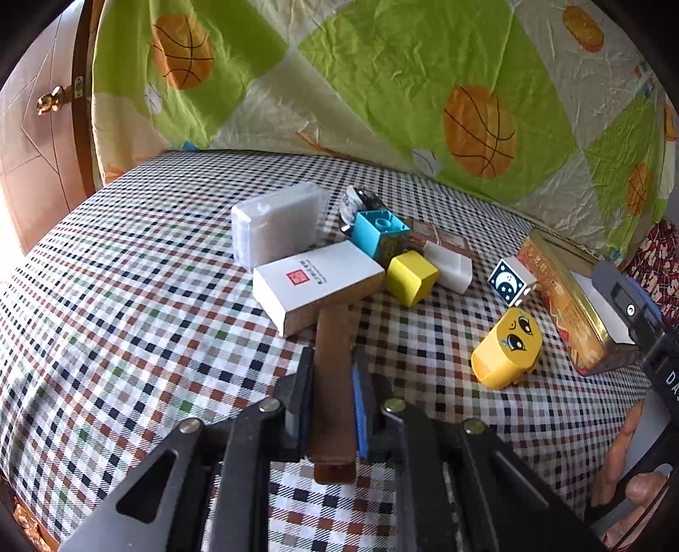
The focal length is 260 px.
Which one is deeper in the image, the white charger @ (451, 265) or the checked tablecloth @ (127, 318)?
Between the checked tablecloth @ (127, 318) and the white charger @ (451, 265), the greater distance from the camera belongs to the white charger.
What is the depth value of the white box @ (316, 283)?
The white box @ (316, 283) appears at a camera distance of 0.155 metres.
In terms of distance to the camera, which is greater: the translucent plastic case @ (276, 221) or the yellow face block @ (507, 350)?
Of the pair the translucent plastic case @ (276, 221) and the yellow face block @ (507, 350), the one farther out is the translucent plastic case.
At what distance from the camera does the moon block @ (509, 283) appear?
The range from the camera to the moon block @ (509, 283) is 0.210 metres.
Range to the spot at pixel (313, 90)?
The spot at pixel (313, 90) sits 0.321 metres from the camera.
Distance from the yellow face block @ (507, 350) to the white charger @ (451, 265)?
Measured in 3D, the distance from the white charger @ (451, 265) to the yellow face block @ (507, 350) is 0.093 metres.
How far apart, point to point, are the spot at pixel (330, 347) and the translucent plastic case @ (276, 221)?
The straight-line distance between the spot at pixel (330, 347) and the translucent plastic case @ (276, 221) is 0.098 metres.
